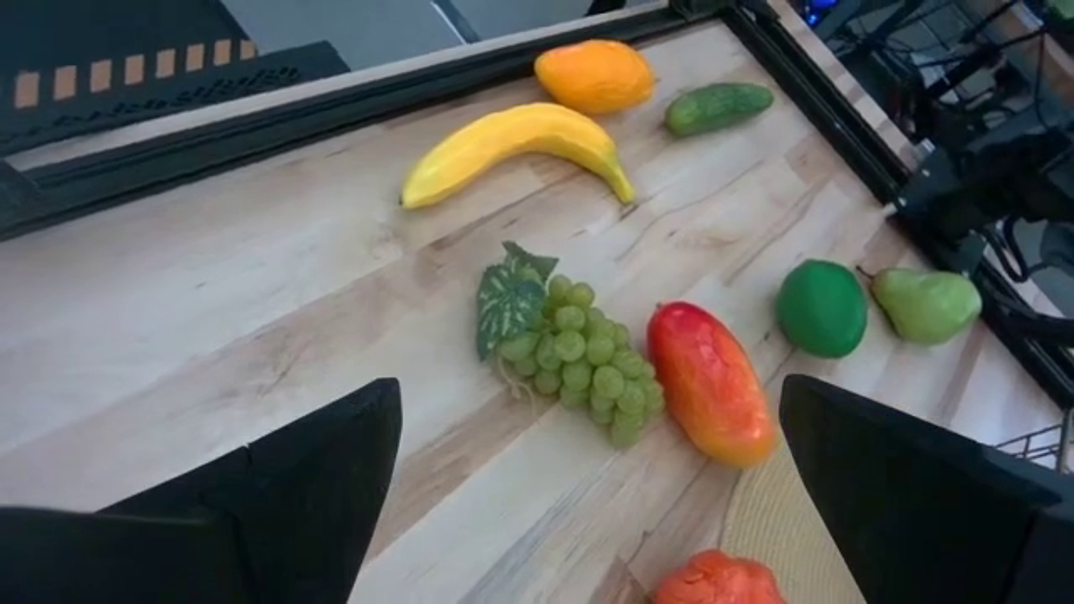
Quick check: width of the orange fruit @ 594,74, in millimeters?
56 mm
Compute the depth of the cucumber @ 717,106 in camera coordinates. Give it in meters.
0.52 m
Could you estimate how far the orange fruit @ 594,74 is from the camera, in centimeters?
44 cm
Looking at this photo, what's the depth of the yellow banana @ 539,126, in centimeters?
40 cm
